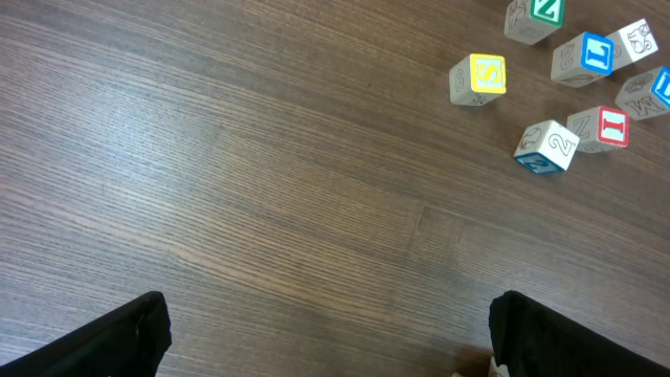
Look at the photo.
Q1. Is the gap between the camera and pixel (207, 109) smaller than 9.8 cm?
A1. no

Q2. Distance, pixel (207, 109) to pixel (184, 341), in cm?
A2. 16.1

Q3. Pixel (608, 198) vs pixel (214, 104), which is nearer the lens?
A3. pixel (214, 104)

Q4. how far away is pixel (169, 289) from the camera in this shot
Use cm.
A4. 22.8

